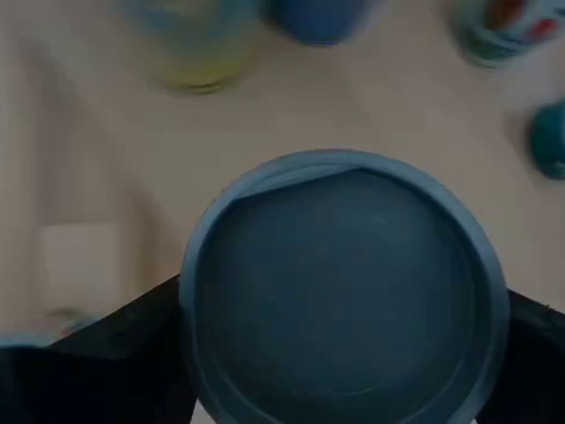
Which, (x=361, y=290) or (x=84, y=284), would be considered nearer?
(x=361, y=290)

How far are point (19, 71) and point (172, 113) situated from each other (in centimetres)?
10.5

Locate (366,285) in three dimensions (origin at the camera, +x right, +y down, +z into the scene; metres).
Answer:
(0.018, 0.016, 0.082)

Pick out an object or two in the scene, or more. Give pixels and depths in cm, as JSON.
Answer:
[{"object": "can", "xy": [343, 296], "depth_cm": 8.3}]

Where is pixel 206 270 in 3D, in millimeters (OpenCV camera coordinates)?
(-17, 13, 85)

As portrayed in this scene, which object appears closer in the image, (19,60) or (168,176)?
(168,176)

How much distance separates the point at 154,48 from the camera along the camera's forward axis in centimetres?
15.7

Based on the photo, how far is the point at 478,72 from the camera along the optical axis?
10.85 inches

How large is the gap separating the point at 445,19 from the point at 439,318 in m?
0.265

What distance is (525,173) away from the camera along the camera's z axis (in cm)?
28.0

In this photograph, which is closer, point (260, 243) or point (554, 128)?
point (260, 243)

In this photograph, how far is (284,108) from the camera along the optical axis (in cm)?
19.6

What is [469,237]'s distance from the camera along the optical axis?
75 millimetres

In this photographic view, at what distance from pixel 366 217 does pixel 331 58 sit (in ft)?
0.479

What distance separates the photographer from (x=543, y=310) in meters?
0.074

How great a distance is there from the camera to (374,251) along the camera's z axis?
3.23 inches

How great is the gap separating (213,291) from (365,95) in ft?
0.514

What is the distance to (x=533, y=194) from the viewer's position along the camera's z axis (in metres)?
0.281
